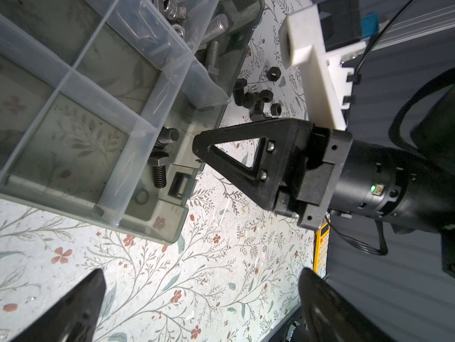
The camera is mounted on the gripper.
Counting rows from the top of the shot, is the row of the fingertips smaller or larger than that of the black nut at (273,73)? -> Larger.
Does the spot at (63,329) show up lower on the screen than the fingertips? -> Yes.
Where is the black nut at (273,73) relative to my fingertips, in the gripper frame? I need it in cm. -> Right 13.4 cm, up 7.1 cm, forward 31.8 cm.
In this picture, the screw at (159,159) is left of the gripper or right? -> Left.
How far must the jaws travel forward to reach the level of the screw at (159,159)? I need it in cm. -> About 11.5 cm.
